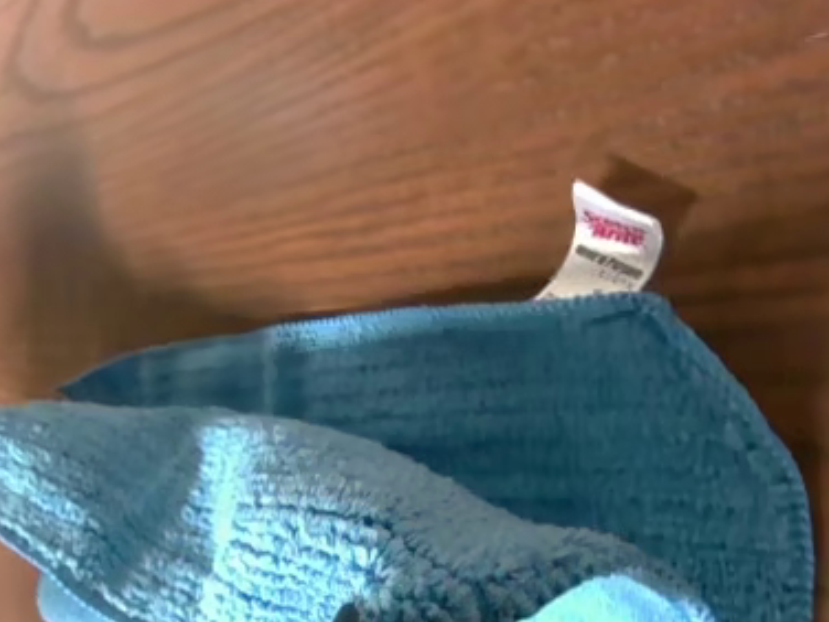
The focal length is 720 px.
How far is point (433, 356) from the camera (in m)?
0.187
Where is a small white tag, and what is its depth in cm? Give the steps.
Location: (614, 252)
Edge pixels: (572, 244), (654, 271)
Size in the image = sqrt((654 - 572)**2 + (271 - 244)**2) = 86 px
Physical size ~ 1.9 cm
Distance = focal length * physical size / size in the image = 720 * 1.9 / 86 = 15.9 cm
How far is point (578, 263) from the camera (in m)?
0.161
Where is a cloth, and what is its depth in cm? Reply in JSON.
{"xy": [505, 468], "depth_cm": 17.2}
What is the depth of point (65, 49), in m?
0.357
